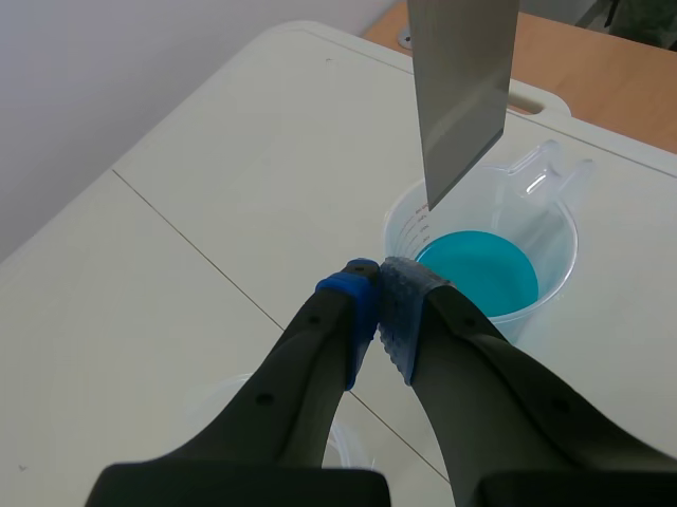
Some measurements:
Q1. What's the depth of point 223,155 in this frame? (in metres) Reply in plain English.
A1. Roughly 0.406 m from the viewpoint.

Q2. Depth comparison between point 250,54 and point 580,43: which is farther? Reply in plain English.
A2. Point 580,43 is further.

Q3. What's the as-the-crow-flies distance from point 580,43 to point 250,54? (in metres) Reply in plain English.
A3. Somewhere around 0.525 m.

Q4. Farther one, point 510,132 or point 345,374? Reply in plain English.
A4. It's point 510,132.

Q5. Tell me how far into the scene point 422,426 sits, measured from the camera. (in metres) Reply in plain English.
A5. It's roughly 0.250 m from the lens.

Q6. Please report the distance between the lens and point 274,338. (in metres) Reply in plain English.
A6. 0.302 m from the camera.

